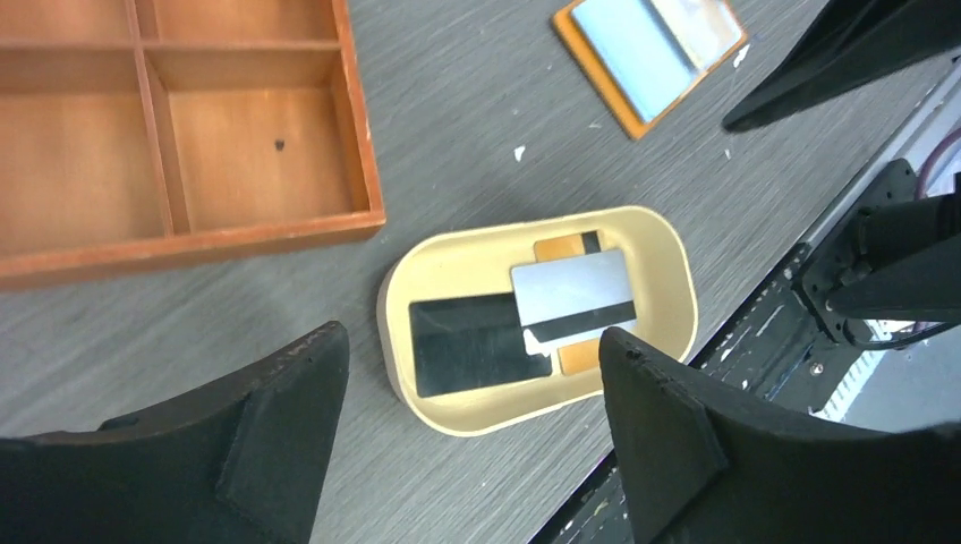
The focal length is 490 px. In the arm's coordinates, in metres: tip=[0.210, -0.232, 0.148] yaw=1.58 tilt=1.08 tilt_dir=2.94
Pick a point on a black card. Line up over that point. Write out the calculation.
Black card: pixel (472, 356)
Going straight down, the gripper lands at: (397, 342)
Offset right in the picture ≈ 0.049 m
Offset up in the picture ≈ -0.006 m
Picture right, in the arm's axes = (cos(yaw), sin(yaw)) = (cos(1.58), sin(1.58)) = (-0.009, 1.000)
Picture up, in the arm's axes = (-sin(yaw), cos(yaw)) = (-1.000, -0.009)
Move = offset right · picture right + offset up · picture up = 0.049 · (-0.009, 1.000) + (-0.006) · (-1.000, -0.009) = (0.006, 0.049) m
New position = tip + move = (0.210, -0.232) + (0.006, 0.049) = (0.216, -0.183) m
Distance to move = √(0.006² + 0.049²) = 0.049 m
Lined up to begin with (within 0.02 m)? 0.049 ≥ 0.02, so no
